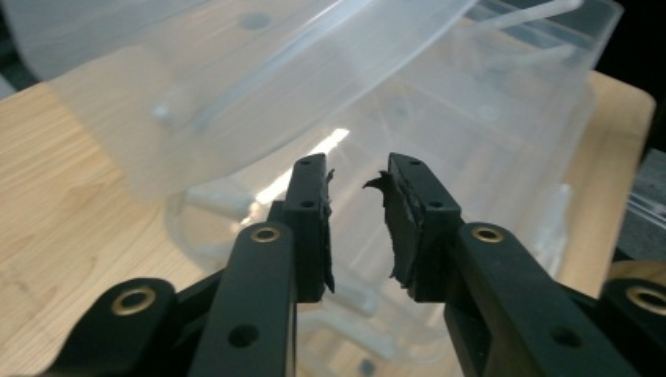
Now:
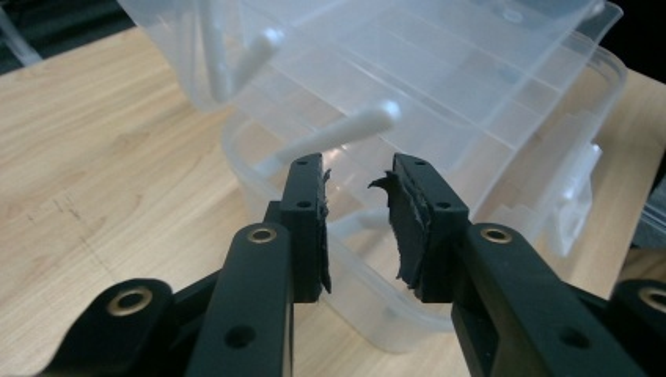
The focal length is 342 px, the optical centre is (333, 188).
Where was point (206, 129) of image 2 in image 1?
[165, 174]
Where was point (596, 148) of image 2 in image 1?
[566, 188]
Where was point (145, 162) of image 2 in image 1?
[99, 218]
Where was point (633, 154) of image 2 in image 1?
[609, 167]
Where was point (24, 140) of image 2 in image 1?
out of view
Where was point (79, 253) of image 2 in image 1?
[27, 332]
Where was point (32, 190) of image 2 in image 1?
out of view
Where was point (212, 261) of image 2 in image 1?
hidden
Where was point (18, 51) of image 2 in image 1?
out of view
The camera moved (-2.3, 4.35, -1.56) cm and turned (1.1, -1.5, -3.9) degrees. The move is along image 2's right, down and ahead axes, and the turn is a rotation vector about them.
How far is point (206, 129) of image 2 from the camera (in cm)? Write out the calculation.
Same point in image 1: (165, 174)
Lens distortion: small
With the camera's turn undone = (165, 174) rotated by (-1.1, 1.5, 3.9) degrees = (177, 170)
Disparity in y = 170 − 129 = 41 px
Pixels from centre = 170 − 188 = -18 px
Depth = (focal length × move down − pixels from centre × move ahead) ÷ disparity = (342 × 4.35 − (-18) × (-1.56)) ÷ 41 = (1487.7 − 28.08) ÷ 41 = 1459.62 ÷ 41 = 35.6 cm
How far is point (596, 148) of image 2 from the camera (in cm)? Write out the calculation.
Same point in image 1: (566, 188)
Lens distortion: small
With the camera's turn undone = (566, 188) rotated by (-1.1, 1.5, 3.9) degrees = (579, 211)
Disparity in y = 211 − 148 = 63 px
Pixels from centre = 211 − 188 = 23 px
Depth = (focal length × move down − pixels from centre × move ahead) ÷ disparity = (342 × 4.35 − 23 × (-1.56)) ÷ 63 = (1487.7 − (-35.88)) ÷ 63 = 1523.58 ÷ 63 = 24.2 cm
